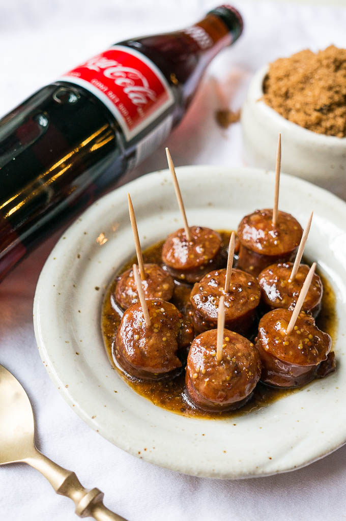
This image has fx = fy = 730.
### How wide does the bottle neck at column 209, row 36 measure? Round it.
1 inch

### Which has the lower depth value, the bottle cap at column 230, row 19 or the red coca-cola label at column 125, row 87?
The red coca-cola label

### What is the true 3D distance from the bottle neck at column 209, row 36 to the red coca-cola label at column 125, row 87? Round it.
4 inches

